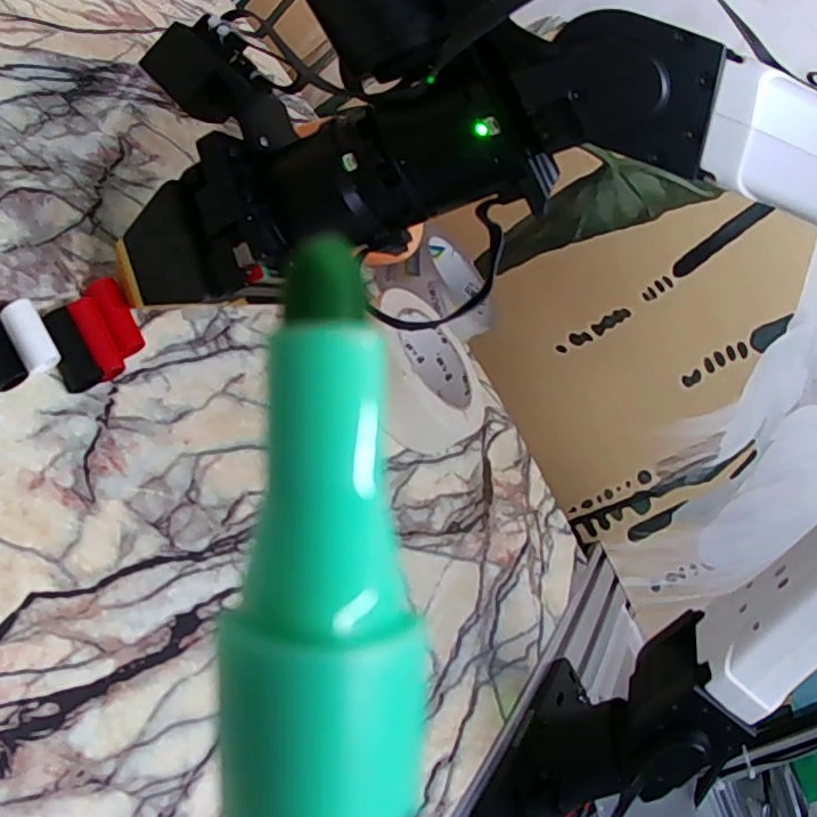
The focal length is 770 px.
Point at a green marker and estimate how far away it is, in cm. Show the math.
Location: (321, 651)
Opposite edges: (220, 677), (425, 677)
Size in the image = 425 - 220 = 205 px
Physical size ≈ 1.3 cm
Depth = focal length * physical size / size in the image = 770 * 1.3 / 205 = 4.9 cm
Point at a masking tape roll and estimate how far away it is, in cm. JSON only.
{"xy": [433, 411], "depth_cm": 48.8}
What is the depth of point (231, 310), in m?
0.427
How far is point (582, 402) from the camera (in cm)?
69.2
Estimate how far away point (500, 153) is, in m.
0.261
